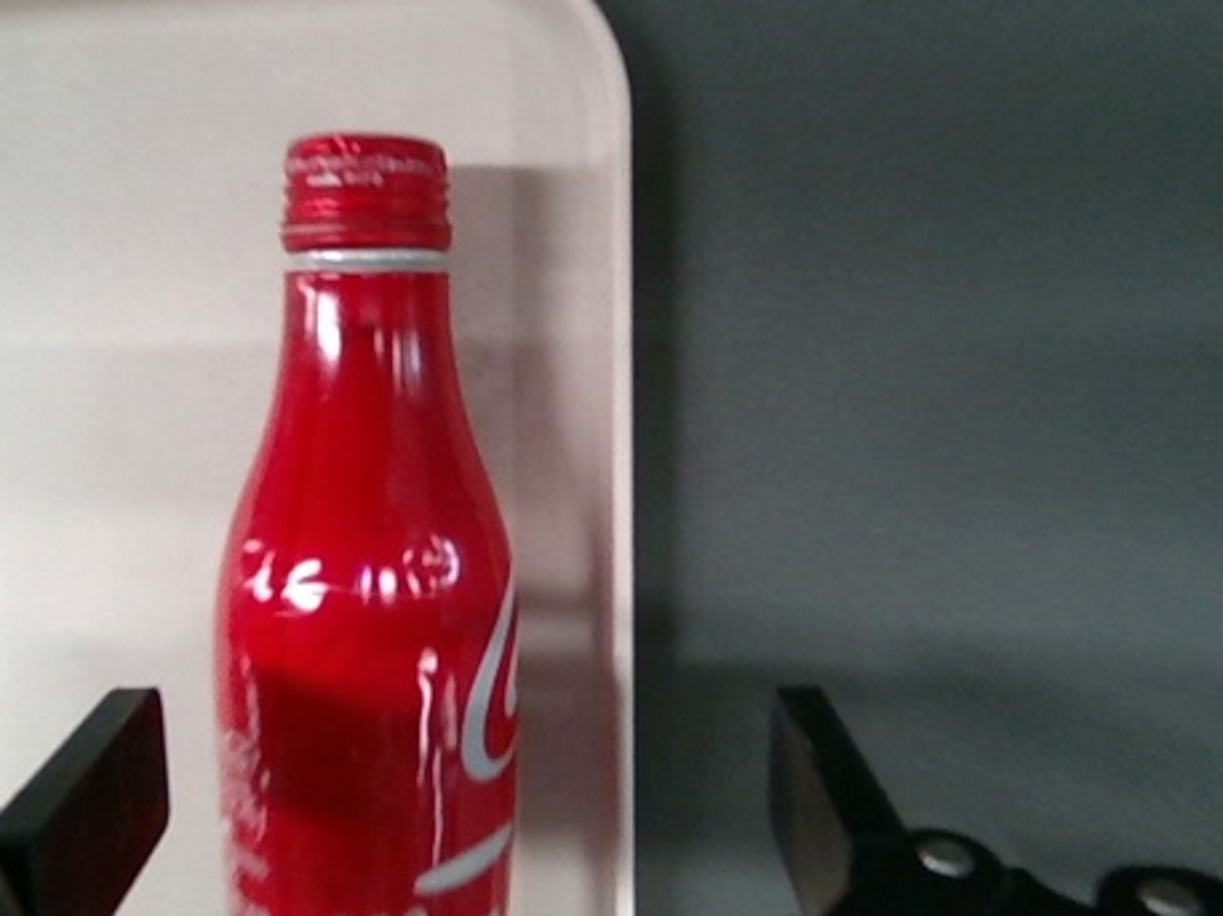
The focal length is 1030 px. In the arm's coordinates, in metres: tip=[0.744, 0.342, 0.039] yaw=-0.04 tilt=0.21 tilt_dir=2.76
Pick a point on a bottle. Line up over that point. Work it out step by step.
Bottle: pixel (364, 620)
Spot straight below the gripper: (465, 695)
Error right in the picture ~ -0.014 m
Error up in the picture ~ 0.013 m
Picture right, in the arm's axes = (cos(yaw), sin(yaw)) = (cos(-0.04), sin(-0.04)) = (0.999, -0.040)
Picture up, in the arm's axes = (-sin(yaw), cos(yaw)) = (0.040, 0.999)
Move = error right * picture right + error up * picture up = -0.014 * (0.999, -0.040) + 0.013 * (0.040, 0.999) = (-0.013, 0.014) m
Target = tip + move = (0.744, 0.342) + (-0.013, 0.014) = (0.731, 0.356) m
Length of the move = sqrt((-0.013)**2 + 0.014**2) = 0.019 m
Lined up to begin with (within 0.02 m)? 0.019 < 0.02, so yes
